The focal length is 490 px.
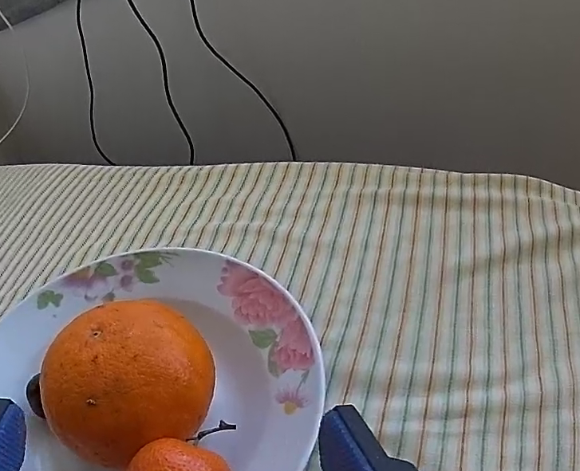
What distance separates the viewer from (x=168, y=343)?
173 mm

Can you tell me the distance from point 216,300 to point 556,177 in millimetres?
404

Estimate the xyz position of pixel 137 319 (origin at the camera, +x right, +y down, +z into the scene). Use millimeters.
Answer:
(-58, 32, 179)

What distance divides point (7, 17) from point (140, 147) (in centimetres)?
23.6

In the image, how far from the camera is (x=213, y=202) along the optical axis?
1.101 feet

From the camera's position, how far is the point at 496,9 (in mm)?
379

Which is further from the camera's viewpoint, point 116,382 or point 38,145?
point 38,145

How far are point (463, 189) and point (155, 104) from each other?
13.64 inches

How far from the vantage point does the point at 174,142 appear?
543 mm

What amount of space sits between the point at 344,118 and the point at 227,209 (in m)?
0.221

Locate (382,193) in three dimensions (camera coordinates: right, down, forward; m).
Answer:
(0.061, -0.028, 0.318)

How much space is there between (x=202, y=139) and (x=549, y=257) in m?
0.390

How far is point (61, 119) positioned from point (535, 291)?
54.8 centimetres

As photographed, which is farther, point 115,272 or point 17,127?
point 17,127

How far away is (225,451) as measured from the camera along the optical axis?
0.189 meters

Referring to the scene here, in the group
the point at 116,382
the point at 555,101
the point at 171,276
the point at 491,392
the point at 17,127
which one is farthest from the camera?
the point at 17,127

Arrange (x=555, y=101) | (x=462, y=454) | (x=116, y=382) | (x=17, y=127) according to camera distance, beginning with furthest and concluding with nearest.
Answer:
(x=17, y=127) > (x=555, y=101) > (x=462, y=454) > (x=116, y=382)

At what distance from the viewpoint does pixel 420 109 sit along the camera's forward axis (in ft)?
1.525

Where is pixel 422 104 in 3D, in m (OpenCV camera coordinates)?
(0.134, -0.127, 0.461)

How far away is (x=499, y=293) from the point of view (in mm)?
250

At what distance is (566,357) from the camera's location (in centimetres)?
21.5

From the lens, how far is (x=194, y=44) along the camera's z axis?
0.463m

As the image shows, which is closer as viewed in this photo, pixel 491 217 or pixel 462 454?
pixel 462 454
